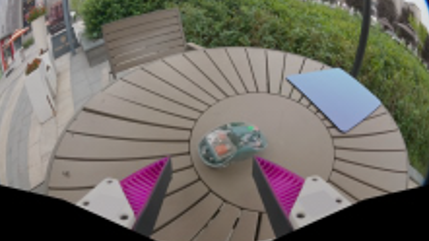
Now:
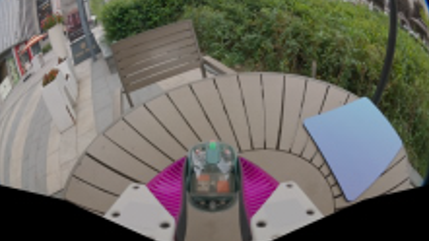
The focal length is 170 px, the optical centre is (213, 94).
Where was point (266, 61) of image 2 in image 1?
hidden
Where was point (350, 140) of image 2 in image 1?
[329, 92]
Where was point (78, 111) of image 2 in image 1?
[58, 103]
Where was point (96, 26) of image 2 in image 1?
[74, 22]
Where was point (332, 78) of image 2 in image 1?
hidden
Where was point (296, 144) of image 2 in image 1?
[283, 91]
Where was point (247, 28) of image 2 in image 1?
[226, 24]
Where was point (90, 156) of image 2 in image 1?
[86, 110]
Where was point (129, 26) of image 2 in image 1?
[110, 19]
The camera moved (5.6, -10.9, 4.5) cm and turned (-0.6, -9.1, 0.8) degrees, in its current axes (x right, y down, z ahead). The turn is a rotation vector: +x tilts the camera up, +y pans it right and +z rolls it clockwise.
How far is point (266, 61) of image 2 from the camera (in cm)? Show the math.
Match in image 1: hidden, so can't triangulate
Depth by eye ≈ 183.4 cm
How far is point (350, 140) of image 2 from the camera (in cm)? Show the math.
Match in image 1: (329, 92)
Lens distortion: too large to triangulate
Depth by eye ≈ 25.1 cm
